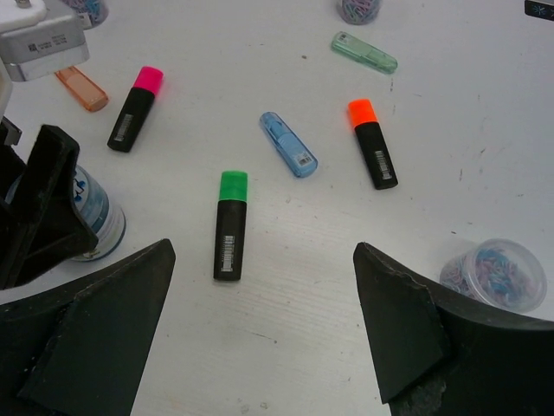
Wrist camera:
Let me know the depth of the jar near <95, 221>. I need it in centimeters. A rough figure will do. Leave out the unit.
27
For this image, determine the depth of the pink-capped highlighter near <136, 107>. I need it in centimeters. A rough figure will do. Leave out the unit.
36
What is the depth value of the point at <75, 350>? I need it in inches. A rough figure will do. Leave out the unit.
3
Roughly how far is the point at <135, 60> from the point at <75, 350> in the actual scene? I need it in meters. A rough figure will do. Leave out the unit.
0.41
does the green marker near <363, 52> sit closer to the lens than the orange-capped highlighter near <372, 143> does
No.
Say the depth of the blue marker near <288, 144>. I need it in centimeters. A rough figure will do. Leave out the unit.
35
